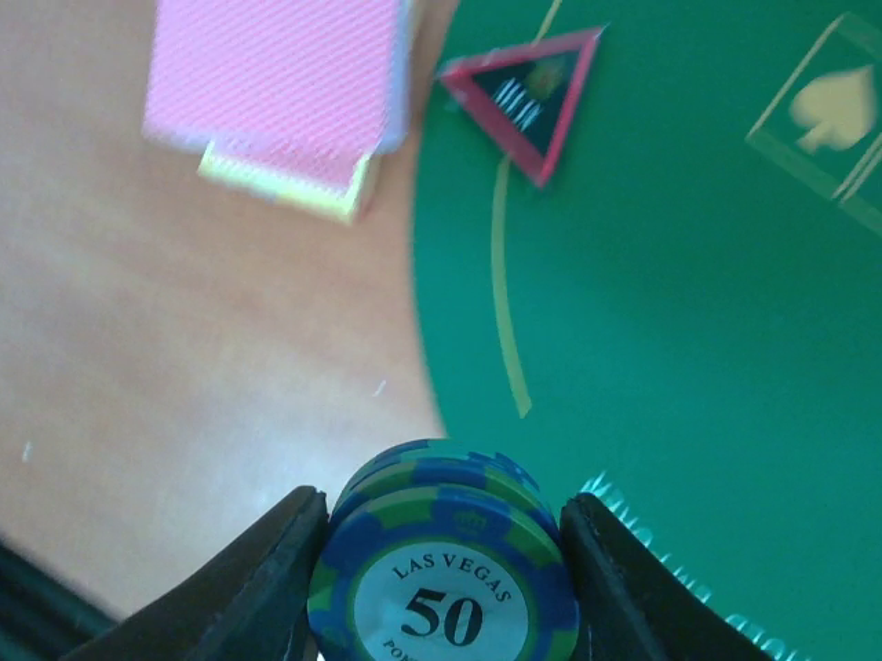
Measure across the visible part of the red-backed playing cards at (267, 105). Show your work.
True size: about 9.7 cm
Endpoints: (147, 99), (407, 112)
Apparent size = sqrt((407 - 147)^2 + (112 - 99)^2) = 260 px
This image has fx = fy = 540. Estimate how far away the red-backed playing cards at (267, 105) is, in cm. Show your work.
Depth = focal length * true size / apparent size = 540 * 9.7 / 260 = 20.1 cm
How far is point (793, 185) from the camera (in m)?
0.21
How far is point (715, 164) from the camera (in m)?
0.21
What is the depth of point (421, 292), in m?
0.23
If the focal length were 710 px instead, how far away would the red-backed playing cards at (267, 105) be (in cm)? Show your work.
Depth = focal length * true size / apparent size = 710 * 9.7 / 260 = 26.5 cm
